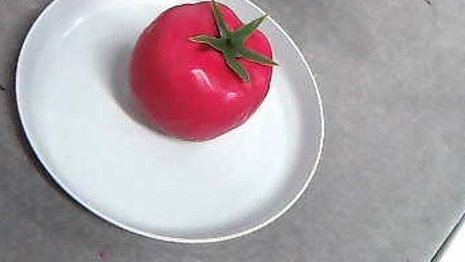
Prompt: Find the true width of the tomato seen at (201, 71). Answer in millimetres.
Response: Width-wise, the tomato seen at (201, 71) comes in at 78 mm.

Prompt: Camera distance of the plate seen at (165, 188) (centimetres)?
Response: The camera is separated from the plate seen at (165, 188) by 35.0 cm.

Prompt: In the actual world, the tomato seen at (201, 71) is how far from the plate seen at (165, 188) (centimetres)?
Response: The Euclidean distance from the tomato seen at (201, 71) to the plate seen at (165, 188) measures 7.4 cm.

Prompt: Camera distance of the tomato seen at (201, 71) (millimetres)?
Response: The tomato seen at (201, 71) sits 324 mm from the camera.

